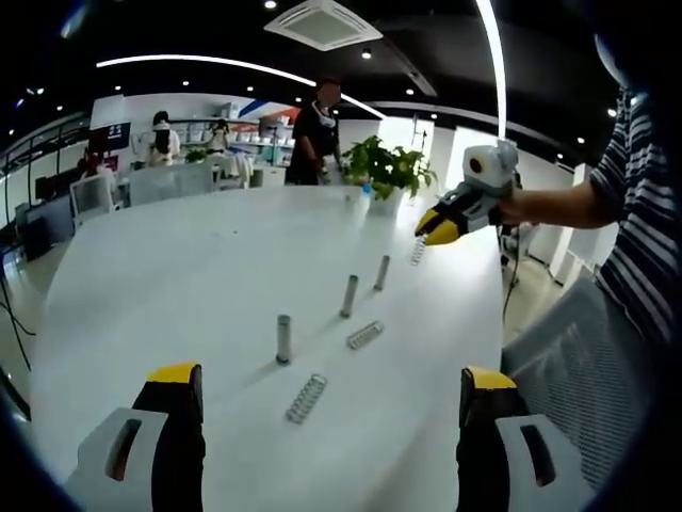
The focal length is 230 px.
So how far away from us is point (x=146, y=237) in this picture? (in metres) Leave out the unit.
0.408
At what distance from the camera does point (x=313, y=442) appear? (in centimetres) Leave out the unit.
13.8
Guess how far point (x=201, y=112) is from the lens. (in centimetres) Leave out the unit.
330.5
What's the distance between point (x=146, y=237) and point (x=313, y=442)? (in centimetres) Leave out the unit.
56.8
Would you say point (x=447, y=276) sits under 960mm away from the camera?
Yes
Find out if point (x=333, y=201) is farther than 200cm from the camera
No
